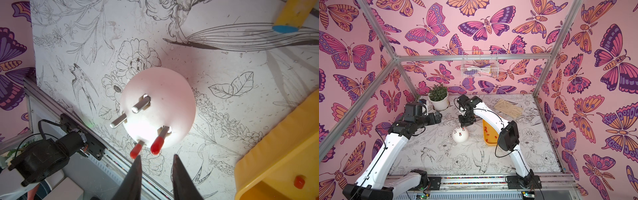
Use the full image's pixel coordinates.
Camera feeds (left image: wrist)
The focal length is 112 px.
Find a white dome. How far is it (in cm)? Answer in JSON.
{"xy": [160, 97], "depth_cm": 12.8}
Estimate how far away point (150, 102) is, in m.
0.13
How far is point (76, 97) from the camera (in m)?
0.35
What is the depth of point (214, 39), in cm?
18.1
